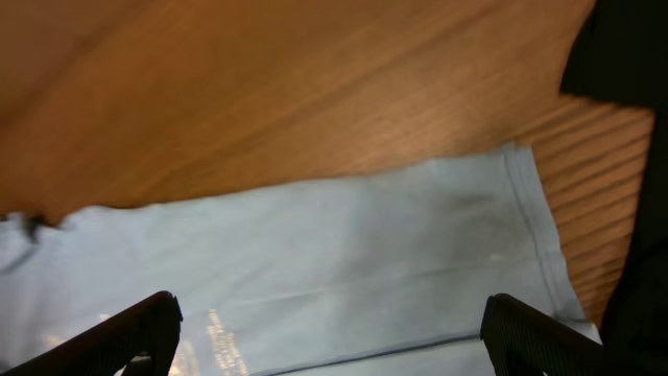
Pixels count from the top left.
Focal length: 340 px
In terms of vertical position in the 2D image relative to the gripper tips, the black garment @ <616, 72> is further up.
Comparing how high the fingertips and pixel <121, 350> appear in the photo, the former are higher.
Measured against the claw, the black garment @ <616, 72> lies right.
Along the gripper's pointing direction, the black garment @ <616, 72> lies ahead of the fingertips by 13.3 centimeters.
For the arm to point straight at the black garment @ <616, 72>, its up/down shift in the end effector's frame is 5.1 centimeters up.
